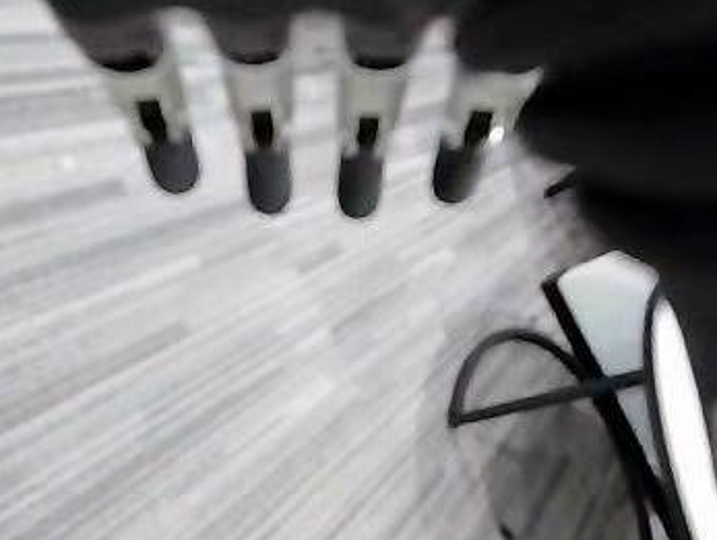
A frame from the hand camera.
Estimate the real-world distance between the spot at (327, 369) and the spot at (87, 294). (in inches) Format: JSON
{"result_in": 13.0}
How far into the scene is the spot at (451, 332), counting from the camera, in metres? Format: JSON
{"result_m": 1.071}
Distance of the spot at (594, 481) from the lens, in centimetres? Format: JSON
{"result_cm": 125.7}
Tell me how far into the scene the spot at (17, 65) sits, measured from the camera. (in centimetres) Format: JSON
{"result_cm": 66.7}
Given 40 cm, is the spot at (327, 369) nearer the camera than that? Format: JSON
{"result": false}
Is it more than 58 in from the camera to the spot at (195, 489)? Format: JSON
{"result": false}
